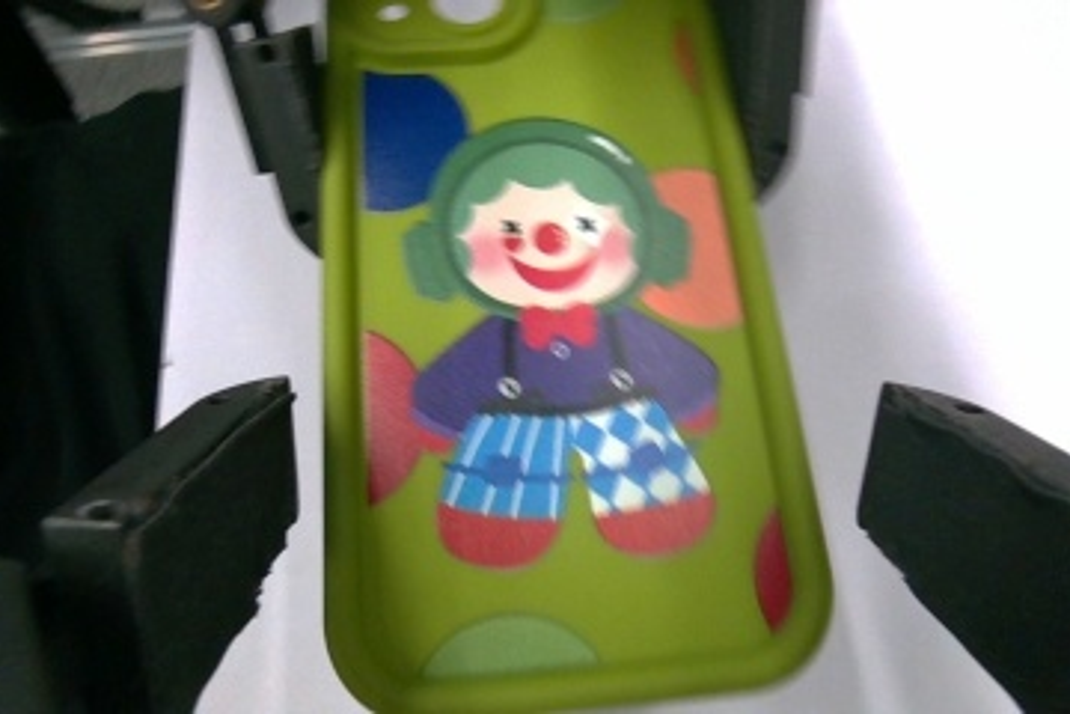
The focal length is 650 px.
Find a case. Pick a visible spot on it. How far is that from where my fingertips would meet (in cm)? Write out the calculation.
Where the fingertips would meet: at (565, 394), depth ≈ 11.2 cm
Case: at (569, 611), depth ≈ 9.6 cm
Ahead = object depth - fingertip depth = 9.6 - 11.2 = -1.6 cm
Right of the fingertips ≈ -0.1 cm
Down from the fingertips ≈ 3.1 cm
Total distance = sqrt(ahead^2 + right^2 + down^2) = sqrt((-1.6)^2 + (-0.1)^2 + 3.1^2) = 3.5 cm
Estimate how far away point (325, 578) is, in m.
0.094
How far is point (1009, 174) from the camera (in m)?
0.201
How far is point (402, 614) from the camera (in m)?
0.095
